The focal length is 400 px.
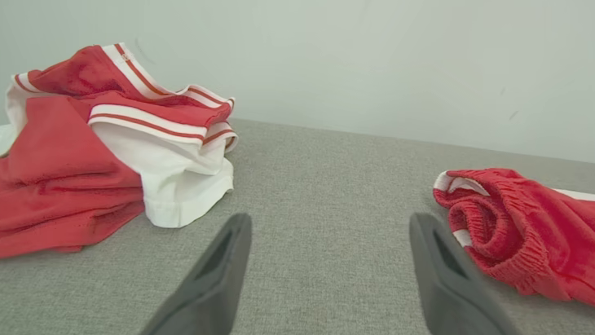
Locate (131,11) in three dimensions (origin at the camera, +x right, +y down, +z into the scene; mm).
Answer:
(-225, -212, 568)

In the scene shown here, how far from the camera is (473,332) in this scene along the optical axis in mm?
67

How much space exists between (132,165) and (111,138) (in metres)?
0.028

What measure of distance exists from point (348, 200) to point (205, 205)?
111 mm

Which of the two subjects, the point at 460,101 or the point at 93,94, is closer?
the point at 93,94

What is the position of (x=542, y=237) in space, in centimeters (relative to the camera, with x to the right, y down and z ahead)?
(16.1, 4.6, 24.8)

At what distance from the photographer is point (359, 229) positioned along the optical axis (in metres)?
0.290

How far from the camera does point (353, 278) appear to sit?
0.822ft

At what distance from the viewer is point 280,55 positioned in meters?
0.582

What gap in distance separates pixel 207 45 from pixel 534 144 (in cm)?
53.5

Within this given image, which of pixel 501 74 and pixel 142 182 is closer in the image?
pixel 142 182

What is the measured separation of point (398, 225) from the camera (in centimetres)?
29.9

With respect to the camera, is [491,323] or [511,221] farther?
[511,221]

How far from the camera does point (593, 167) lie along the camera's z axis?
45.8 centimetres

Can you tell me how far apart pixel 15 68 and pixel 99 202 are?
0.483m

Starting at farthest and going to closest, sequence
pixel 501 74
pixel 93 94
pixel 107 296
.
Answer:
pixel 501 74 > pixel 93 94 > pixel 107 296

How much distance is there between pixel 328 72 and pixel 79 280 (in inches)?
17.40

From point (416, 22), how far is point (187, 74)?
1.097 ft

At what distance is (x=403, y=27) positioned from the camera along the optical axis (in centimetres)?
55.4

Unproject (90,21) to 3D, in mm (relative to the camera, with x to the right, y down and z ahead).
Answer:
(-286, -202, 579)

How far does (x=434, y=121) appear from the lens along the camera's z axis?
2.029 ft

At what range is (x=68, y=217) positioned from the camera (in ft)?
0.845

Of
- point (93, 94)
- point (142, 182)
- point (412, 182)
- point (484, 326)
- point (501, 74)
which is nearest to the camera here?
point (484, 326)
